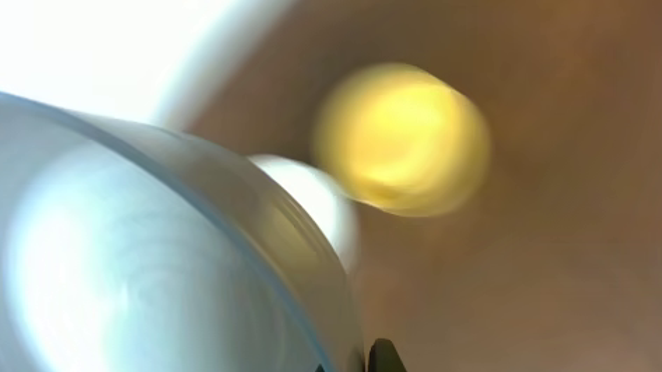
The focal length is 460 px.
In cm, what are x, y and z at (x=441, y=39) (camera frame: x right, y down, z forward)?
(10.7, -14.0, 43.8)

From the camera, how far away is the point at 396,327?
376 millimetres

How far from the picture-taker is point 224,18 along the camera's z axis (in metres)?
0.486

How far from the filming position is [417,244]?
0.390 metres

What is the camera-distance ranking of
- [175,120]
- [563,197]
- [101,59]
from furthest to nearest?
[175,120] > [101,59] > [563,197]

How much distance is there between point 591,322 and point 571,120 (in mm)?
162

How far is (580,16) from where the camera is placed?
38.9 centimetres

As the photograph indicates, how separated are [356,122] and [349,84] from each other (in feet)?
0.144

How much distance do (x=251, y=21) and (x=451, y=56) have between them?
0.224 metres

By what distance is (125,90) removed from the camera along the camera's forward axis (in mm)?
458

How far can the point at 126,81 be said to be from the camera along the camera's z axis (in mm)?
454

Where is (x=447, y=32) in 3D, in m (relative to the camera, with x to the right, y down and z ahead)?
(0.112, -0.147, 0.438)

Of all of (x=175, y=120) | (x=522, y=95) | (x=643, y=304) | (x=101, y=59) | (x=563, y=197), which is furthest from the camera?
(x=175, y=120)

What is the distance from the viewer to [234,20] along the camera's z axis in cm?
49.5

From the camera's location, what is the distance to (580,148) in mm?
356

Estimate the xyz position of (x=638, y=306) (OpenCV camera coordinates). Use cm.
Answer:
(22.2, 8.7, 30.8)

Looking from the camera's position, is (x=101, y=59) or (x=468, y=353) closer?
(x=468, y=353)

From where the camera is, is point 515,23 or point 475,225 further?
point 515,23

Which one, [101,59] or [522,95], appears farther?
[101,59]

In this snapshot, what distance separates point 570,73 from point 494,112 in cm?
6.9

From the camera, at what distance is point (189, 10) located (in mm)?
454

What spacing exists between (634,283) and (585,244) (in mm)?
43

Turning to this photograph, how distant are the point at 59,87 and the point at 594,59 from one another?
46.2 centimetres
